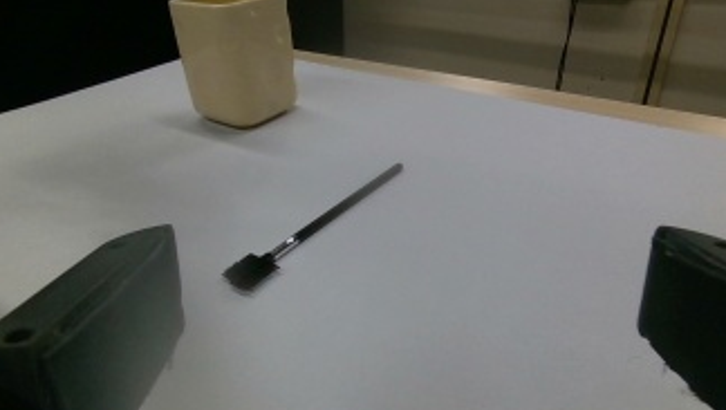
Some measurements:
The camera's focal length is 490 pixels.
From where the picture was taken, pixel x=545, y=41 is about 143 cm away.
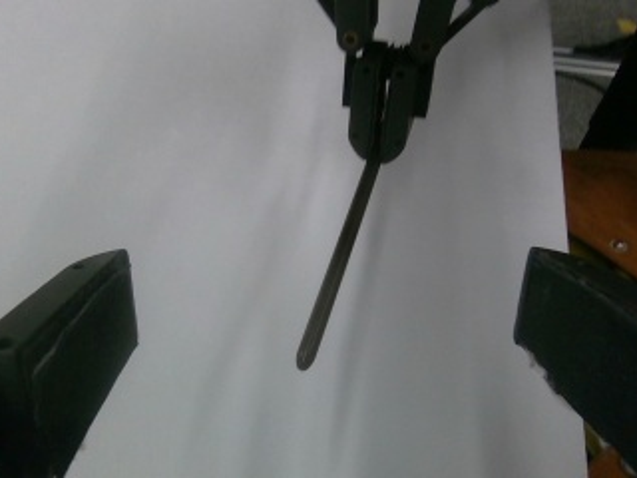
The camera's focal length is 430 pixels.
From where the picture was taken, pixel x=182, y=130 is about 24 cm away.
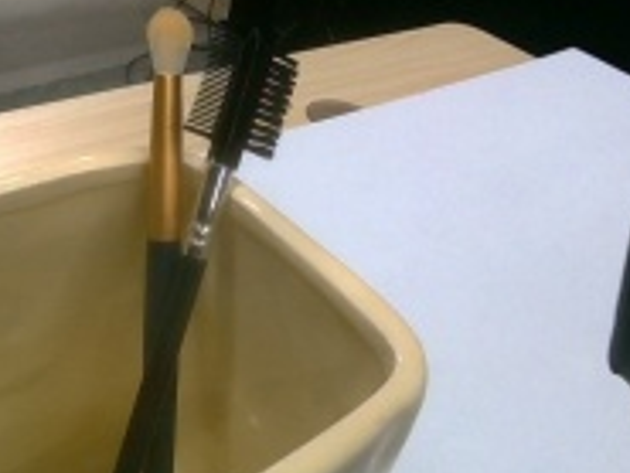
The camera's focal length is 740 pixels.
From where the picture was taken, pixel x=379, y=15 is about 148 cm away.
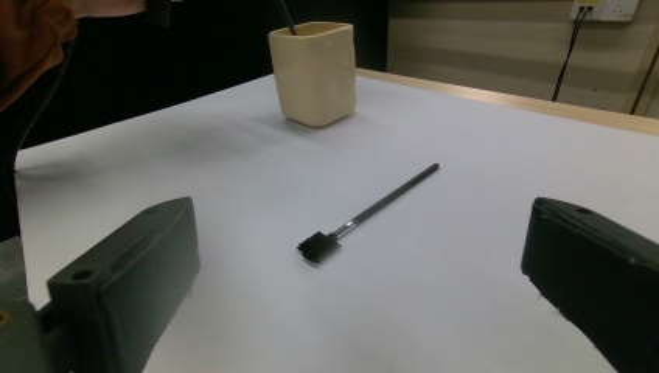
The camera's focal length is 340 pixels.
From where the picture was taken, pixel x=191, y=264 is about 8 cm away.
